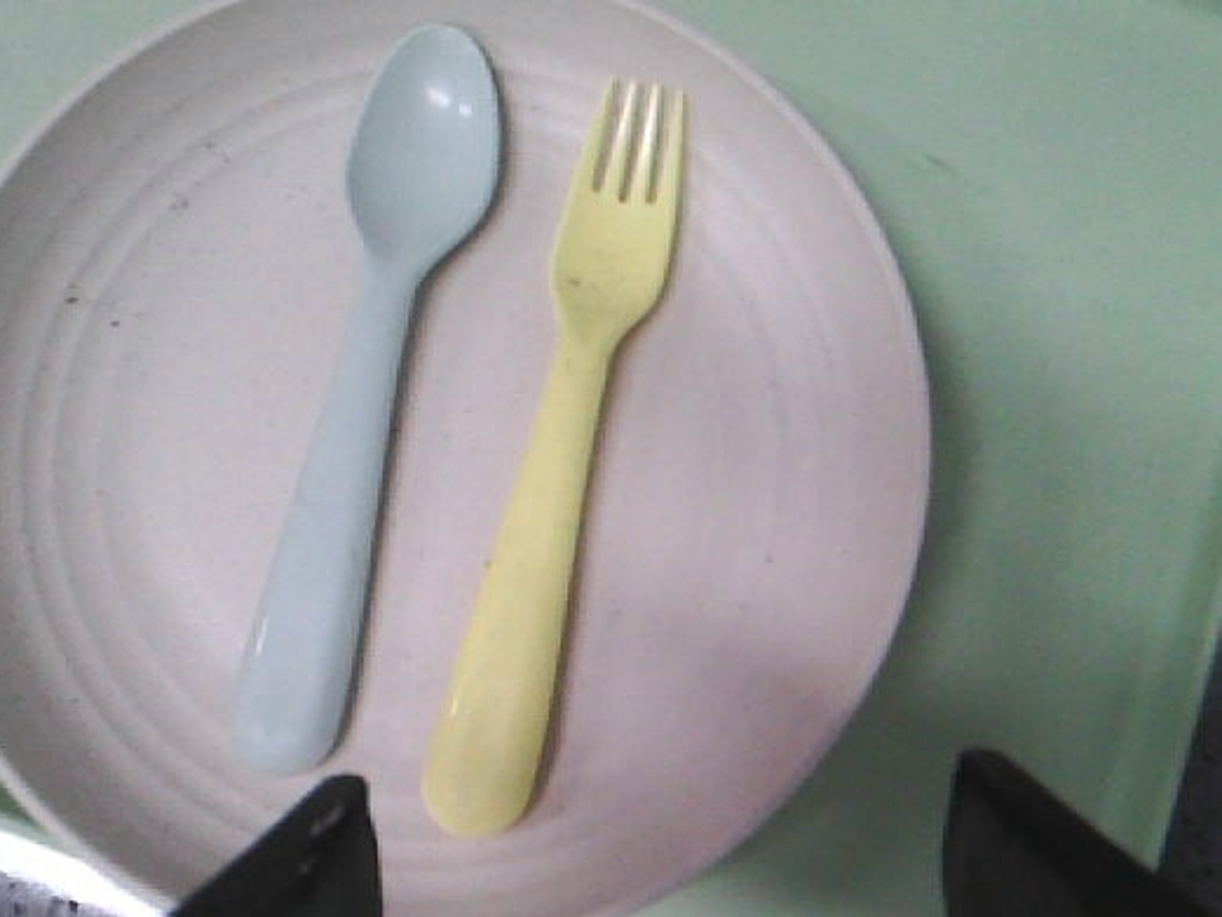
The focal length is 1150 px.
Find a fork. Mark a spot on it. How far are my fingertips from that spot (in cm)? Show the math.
Where the fingertips would meet: at (685, 852), depth ≈ 11.7 cm
Fork: at (559, 503), depth ≈ 24.6 cm
Forward = object depth − fingertip depth = 24.6 − 11.7 = 12.9 cm
Right of the fingertips ≈ -2.4 cm
Down from the fingertips ≈ -3.9 cm
Distance = √(forward² + right² + down²) = √(12.9² + (-2.4)² + (-3.9)²) = 13.7 cm
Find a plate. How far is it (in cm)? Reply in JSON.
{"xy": [735, 540], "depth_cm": 25.0}
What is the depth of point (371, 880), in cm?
10.7
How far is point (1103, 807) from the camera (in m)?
0.241
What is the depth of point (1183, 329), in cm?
26.1
